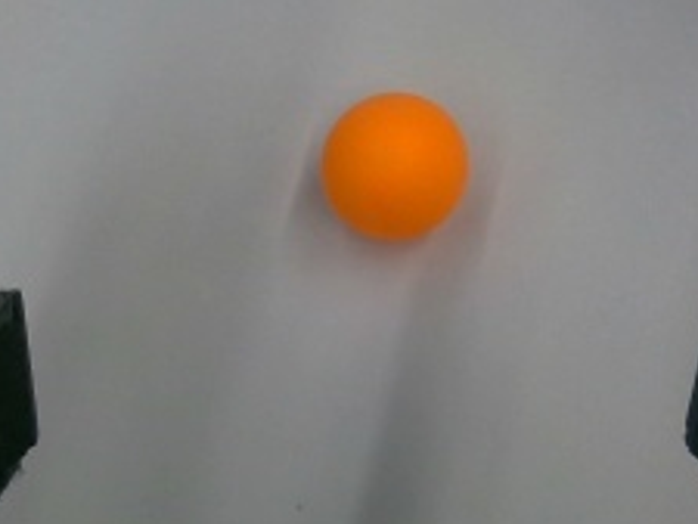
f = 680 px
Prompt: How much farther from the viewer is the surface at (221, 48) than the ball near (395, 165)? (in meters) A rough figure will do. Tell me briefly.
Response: Estimated 0.06 m.

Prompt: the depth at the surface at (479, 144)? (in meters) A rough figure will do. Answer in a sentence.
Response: It's about 0.21 m away.

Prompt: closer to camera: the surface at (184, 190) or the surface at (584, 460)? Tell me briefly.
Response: The surface at (584, 460), by the look of it.

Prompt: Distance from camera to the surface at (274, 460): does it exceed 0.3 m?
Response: No.

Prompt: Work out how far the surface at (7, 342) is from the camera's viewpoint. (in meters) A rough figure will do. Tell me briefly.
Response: Roughly 0.08 m from the viewpoint.

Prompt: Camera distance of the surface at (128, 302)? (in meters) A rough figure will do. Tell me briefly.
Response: Looks like 0.22 m.

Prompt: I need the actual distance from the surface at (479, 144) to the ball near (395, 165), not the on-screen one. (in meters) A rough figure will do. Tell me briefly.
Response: Roughly 0.05 m.

